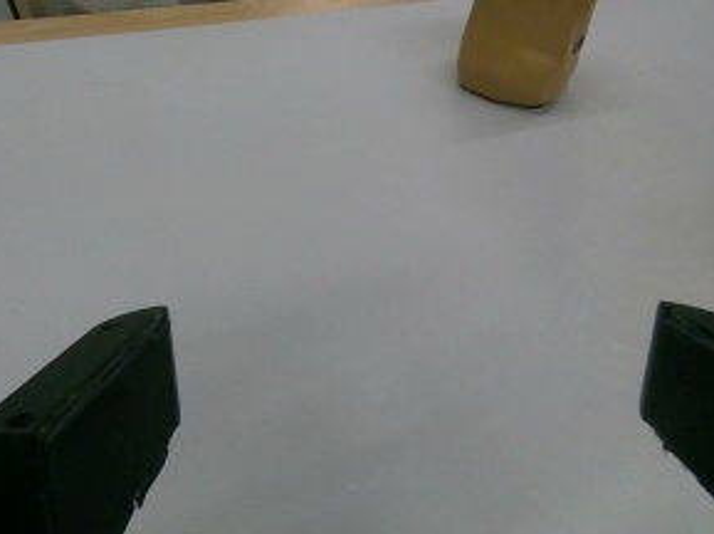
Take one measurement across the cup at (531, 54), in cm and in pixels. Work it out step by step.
Actual span ≈ 6.5 cm
Endpoints: (460, 54), (579, 54)
Apparent span = 579 - 460 = 119 px
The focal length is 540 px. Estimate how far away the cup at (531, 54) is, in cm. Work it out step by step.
Depth = focal length × actual span / apparent span = 540 × 6.5 / 119 = 29.5 cm
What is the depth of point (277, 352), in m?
0.185
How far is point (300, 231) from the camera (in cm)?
22.8
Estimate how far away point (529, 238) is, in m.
0.234
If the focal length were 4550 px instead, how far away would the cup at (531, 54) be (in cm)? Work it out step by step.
Depth = focal length × actual span / apparent span = 4550 × 6.5 / 119 = 248.5 cm
